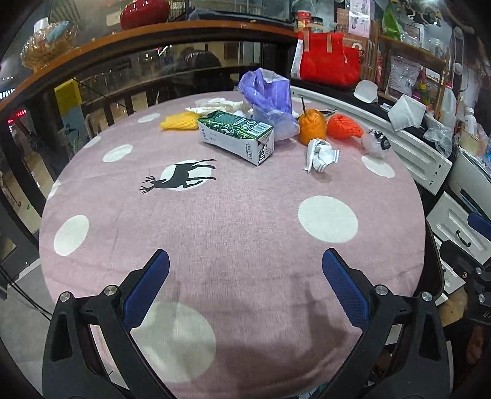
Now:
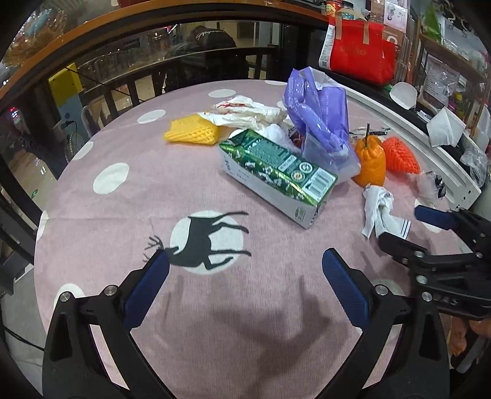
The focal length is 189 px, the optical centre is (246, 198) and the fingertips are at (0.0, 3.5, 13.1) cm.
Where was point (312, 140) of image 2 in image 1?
[256, 108]
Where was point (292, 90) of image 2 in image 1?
[243, 81]
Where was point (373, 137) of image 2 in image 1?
[312, 110]
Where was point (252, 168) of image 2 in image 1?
[217, 128]
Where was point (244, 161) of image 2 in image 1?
[212, 125]
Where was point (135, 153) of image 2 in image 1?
[138, 138]
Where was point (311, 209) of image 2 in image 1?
[253, 142]
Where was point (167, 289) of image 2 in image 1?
[154, 201]
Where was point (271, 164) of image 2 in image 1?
[229, 122]
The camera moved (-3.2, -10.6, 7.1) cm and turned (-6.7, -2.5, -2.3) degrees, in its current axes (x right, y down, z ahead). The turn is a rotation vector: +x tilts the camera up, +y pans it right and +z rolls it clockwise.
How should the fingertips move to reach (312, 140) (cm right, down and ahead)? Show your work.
Match in image 1: (256, 108)
Lens distortion: too large to triangulate
Depth by eye ≈ 16.5 cm
Right of the camera ≈ 6.3 cm
Down from the camera ≈ -5.5 cm
Offset = (right, down, depth) - fingertips = (6.3, -5.5, 16.5) - (0.0, 3.5, 13.1) = (6.3, -9.0, 3.4) cm
Between the fingers? no
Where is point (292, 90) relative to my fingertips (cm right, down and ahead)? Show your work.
Match in image 1: (243, 81)
Lens distortion: too large to triangulate
Depth by eye ≈ 15.9 cm
Right of the camera ≈ 4.5 cm
Down from the camera ≈ -10.6 cm
Offset = (right, down, depth) - fingertips = (4.5, -10.6, 15.9) - (0.0, 3.5, 13.1) = (4.5, -14.1, 2.8) cm
Between the fingers? no
